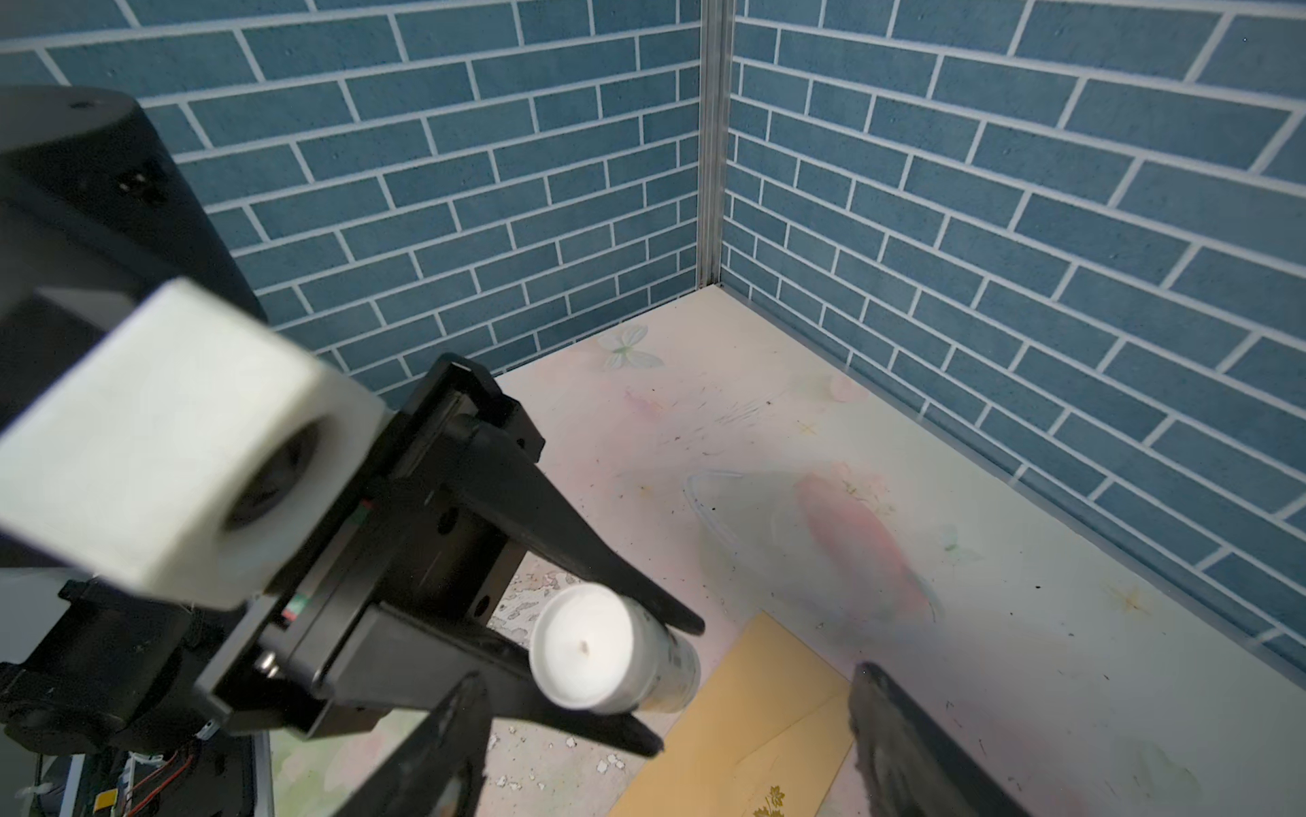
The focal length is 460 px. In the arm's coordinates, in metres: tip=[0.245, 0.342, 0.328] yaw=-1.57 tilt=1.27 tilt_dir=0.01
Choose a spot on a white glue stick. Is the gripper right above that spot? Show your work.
White glue stick: pixel (609, 662)
Going straight down, the gripper lands at: (661, 737)
Error right in the picture ≈ -0.010 m
Error up in the picture ≈ 0.005 m
Picture right, in the arm's axes = (cos(yaw), sin(yaw)) = (cos(-1.57), sin(-1.57)) = (0.001, -1.000)
Picture up, in the arm's axes = (-sin(yaw), cos(yaw)) = (1.000, 0.001)
Move = error right · picture right + error up · picture up = -0.010 · (0.001, -1.000) + 0.005 · (1.000, 0.001) = (0.005, 0.010) m
Target = tip + move = (0.245, 0.342) + (0.005, 0.010) = (0.250, 0.352) m
Length of the move = √(0.005² + 0.010²) = 0.011 m
Lined up (within 0.02 m)? 0.011 < 0.02, so yes
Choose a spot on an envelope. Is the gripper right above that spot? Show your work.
Envelope: pixel (759, 741)
Going straight down, the gripper lands at: (661, 737)
Error right in the picture ≈ 0.073 m
Error up in the picture ≈ 0.067 m
Picture right, in the arm's axes = (cos(yaw), sin(yaw)) = (cos(-1.57), sin(-1.57)) = (0.001, -1.000)
Picture up, in the arm's axes = (-sin(yaw), cos(yaw)) = (1.000, 0.001)
Move = error right · picture right + error up · picture up = 0.073 · (0.001, -1.000) + 0.067 · (1.000, 0.001) = (0.067, -0.073) m
Target = tip + move = (0.245, 0.342) + (0.067, -0.073) = (0.312, 0.269) m
Length of the move = √(0.067² + (-0.073)²) = 0.099 m
Lined up (within 0.02 m)? 0.099 ≥ 0.02, so no
